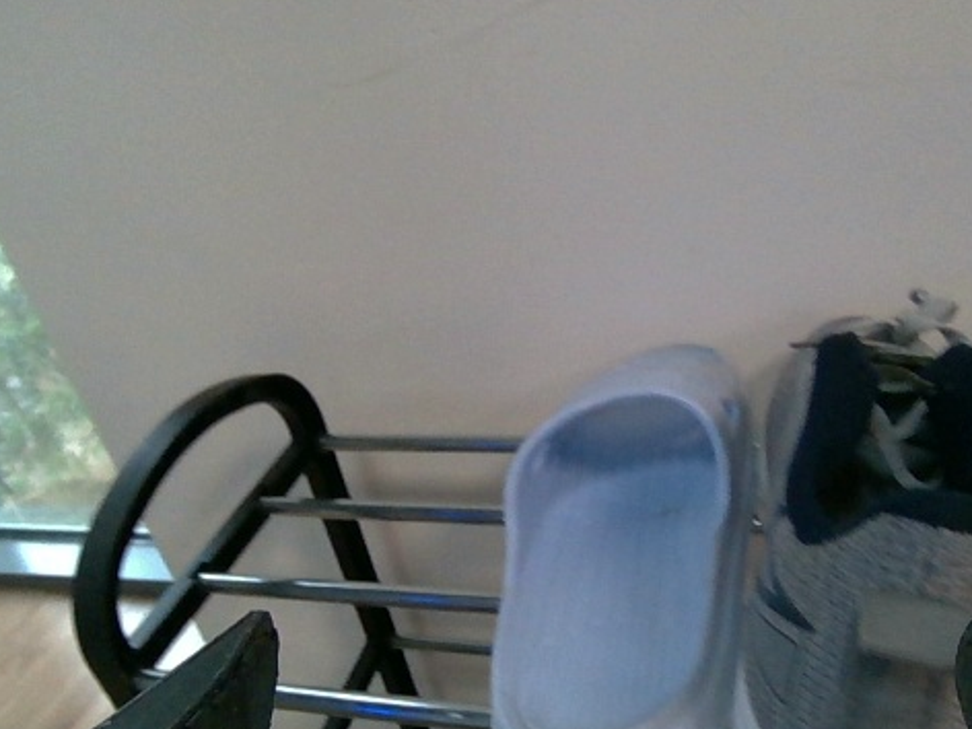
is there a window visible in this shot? yes, part of a window shows at the left edge.
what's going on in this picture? a pale slip-on shoe and a grey lace-up sneaker sit on a black and metal rack against a plain wall, with a bit of window and wooden floor at the left.
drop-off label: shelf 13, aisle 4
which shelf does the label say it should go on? it should go on shelf 13.
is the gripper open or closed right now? it looks open
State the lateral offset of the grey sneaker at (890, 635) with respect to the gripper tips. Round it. 6 cm right, more or less.
